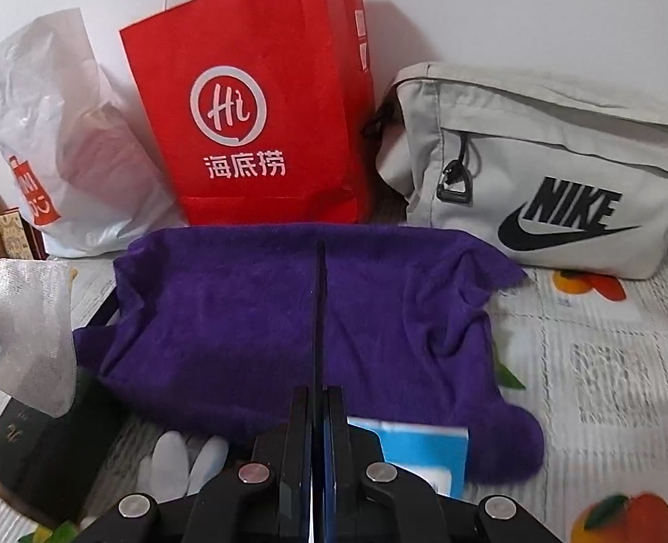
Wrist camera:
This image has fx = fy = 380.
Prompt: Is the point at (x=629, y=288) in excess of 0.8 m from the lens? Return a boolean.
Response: false

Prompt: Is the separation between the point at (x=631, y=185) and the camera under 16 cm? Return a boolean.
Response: false

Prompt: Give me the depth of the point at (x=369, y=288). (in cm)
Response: 33.8 cm

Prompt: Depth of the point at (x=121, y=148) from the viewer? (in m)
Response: 0.395 m

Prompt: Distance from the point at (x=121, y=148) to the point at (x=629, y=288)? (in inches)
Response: 23.1 in

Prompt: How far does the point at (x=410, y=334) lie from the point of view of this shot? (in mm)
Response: 290 mm

